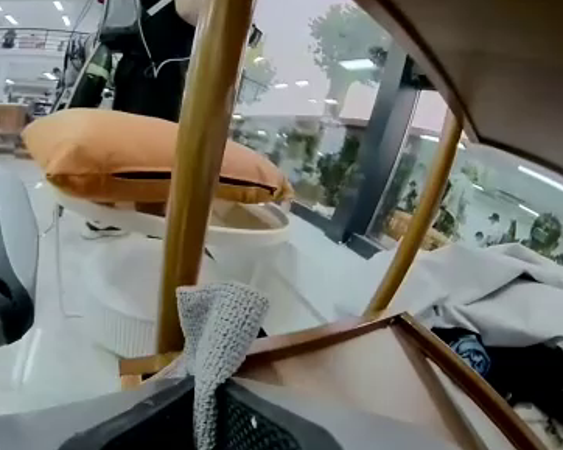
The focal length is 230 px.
Which is the more faraway one, pixel <370, 218> or the cloth at <213, 333>? Looks like pixel <370, 218>.
So how far away from us is pixel <360, 354> in this picture? In centimetres, please. Maybe 19.5 centimeters.
Which of pixel <227, 156> or pixel <310, 310> is the shorter distance from the camera? Pixel <227, 156> is closest.
Find the depth of pixel <304, 232>. In centimetres, please. About 81.0 centimeters from the camera.
